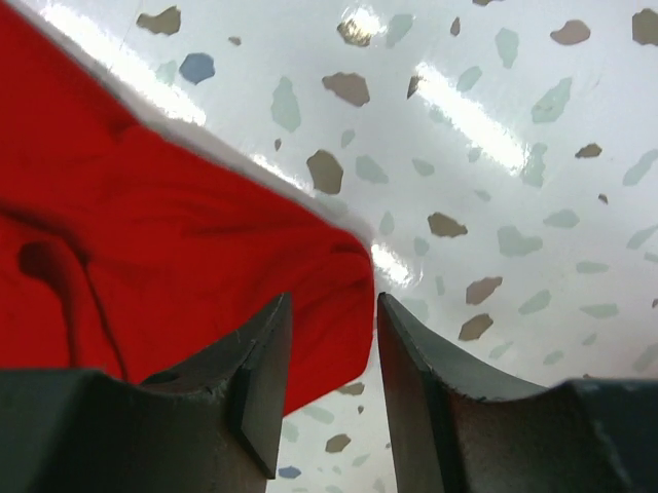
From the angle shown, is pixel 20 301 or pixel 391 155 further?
pixel 20 301

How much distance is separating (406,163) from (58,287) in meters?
0.190

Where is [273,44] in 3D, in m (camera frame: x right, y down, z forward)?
(-0.026, -0.086, 0.166)

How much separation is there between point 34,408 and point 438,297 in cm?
19.2

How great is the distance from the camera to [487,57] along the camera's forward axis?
0.526 ft

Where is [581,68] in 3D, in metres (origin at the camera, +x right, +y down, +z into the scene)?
(0.097, -0.073, 0.159)

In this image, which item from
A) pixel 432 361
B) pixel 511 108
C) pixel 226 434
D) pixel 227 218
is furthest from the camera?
pixel 227 218

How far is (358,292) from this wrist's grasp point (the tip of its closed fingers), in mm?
50

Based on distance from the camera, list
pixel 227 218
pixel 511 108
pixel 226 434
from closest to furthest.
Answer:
pixel 226 434 → pixel 511 108 → pixel 227 218

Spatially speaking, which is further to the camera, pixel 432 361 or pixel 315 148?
pixel 315 148

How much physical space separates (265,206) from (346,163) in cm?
4.3

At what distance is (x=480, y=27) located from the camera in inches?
6.15

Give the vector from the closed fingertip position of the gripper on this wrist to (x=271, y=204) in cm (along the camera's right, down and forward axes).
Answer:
(-2.9, -4.0, 3.9)

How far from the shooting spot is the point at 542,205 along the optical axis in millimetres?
183

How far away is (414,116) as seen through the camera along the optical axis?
6.79 inches

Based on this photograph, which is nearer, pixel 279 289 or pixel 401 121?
pixel 401 121

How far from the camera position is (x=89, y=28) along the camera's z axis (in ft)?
0.556

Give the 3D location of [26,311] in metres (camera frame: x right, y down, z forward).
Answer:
(-0.178, 0.034, 0.228)

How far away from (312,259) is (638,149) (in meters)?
0.149

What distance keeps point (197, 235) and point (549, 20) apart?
0.175 m

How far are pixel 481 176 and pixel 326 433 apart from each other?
0.598 feet

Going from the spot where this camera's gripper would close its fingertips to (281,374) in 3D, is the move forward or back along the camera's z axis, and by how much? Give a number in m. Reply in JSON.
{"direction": "back", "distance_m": 0.033}

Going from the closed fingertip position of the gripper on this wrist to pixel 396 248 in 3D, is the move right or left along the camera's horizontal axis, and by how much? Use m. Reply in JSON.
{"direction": "right", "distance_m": 0.030}

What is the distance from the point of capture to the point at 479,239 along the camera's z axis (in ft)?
0.633

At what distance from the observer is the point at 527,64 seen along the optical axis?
16.0 cm

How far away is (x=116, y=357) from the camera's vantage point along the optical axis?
9.20 inches

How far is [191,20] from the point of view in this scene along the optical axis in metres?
0.165
